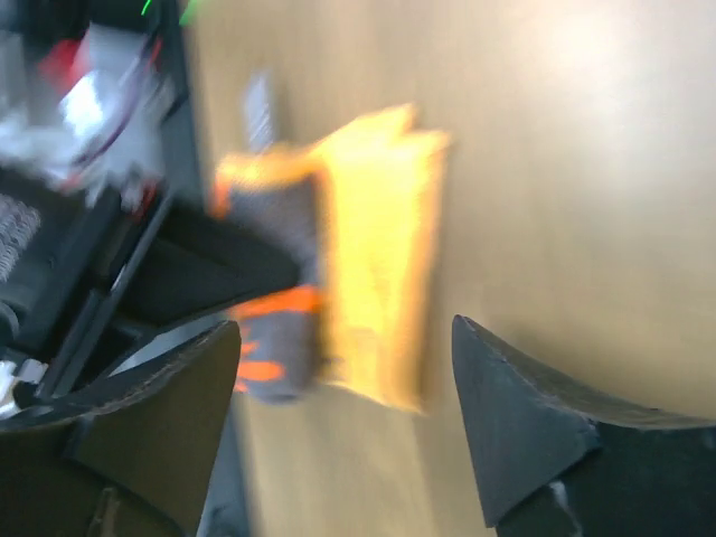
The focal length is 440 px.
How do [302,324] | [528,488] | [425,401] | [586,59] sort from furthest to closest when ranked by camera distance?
1. [302,324]
2. [425,401]
3. [586,59]
4. [528,488]

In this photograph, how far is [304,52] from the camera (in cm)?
24.1

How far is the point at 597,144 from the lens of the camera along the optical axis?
0.127 meters

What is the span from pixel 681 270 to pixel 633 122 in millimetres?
41

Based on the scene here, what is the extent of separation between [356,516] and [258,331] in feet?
0.393

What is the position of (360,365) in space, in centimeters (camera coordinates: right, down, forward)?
(0.0, 4.4, 21.1)

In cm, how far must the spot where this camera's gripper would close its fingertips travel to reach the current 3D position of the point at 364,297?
5.8

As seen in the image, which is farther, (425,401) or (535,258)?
(425,401)

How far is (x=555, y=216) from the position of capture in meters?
0.139

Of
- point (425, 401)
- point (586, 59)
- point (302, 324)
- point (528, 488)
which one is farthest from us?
point (302, 324)

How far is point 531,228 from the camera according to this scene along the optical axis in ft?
0.479

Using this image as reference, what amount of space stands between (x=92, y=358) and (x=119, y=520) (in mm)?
134

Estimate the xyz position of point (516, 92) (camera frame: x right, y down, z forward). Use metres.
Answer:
(0.052, -0.059, 0.145)

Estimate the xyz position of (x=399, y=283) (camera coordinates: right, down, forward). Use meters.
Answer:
(0.017, 0.005, 0.188)

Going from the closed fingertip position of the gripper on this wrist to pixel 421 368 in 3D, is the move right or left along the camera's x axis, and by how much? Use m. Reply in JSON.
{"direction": "right", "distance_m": 0.032}

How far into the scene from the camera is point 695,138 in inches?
4.27

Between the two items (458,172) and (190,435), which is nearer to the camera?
(190,435)

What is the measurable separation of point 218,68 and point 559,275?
30.4cm

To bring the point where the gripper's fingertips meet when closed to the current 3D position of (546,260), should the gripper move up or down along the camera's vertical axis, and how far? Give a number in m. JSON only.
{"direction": "up", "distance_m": 0.023}

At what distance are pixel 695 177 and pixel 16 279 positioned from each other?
0.235 meters

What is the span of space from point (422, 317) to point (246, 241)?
9.2cm

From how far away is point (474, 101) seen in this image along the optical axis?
0.519 ft

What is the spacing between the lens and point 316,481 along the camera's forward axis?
0.282 meters

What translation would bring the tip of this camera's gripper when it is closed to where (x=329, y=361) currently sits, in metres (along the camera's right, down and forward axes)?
(-0.011, 0.028, 0.083)

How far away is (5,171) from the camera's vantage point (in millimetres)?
179

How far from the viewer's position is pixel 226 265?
0.697ft

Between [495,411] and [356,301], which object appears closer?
[495,411]
